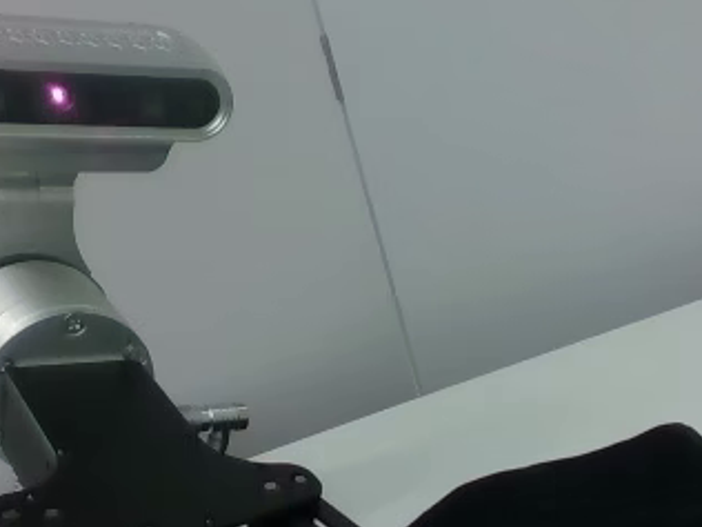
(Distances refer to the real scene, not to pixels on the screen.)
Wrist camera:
The estimated distance from the spot at (389,243) to the spot at (107,199) is 7.5 inches.
In camera coordinates, the spot at (638,405) has a depth of 28.6 inches.
The spot at (107,199) has a depth from the camera of 34.1 inches.
From the lens, the spot at (389,243) is about 35.8 inches away.
The range from the camera to the spot at (285,256) is 35.4 inches.
The distance separating the spot at (285,256) and the spot at (343,27) is roughly 6.1 inches.
